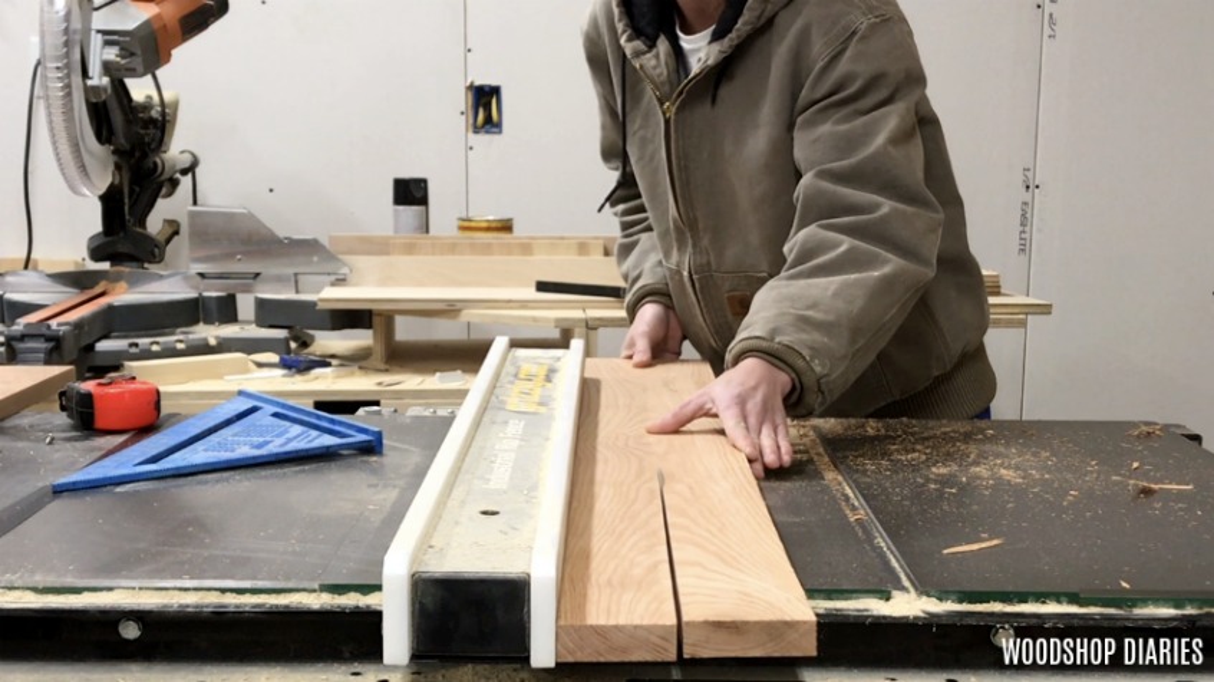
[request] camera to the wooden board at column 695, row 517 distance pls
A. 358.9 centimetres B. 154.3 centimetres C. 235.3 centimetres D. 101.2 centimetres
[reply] B. 154.3 centimetres
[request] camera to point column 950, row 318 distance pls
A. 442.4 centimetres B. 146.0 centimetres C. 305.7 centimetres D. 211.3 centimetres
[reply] D. 211.3 centimetres
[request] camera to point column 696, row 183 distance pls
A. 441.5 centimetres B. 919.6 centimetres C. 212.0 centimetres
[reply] C. 212.0 centimetres
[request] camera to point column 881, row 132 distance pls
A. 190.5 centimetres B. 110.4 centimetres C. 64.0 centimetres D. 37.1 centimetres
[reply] A. 190.5 centimetres
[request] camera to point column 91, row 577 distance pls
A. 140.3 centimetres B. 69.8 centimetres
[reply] A. 140.3 centimetres
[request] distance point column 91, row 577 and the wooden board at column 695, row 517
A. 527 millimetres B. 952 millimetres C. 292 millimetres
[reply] A. 527 millimetres
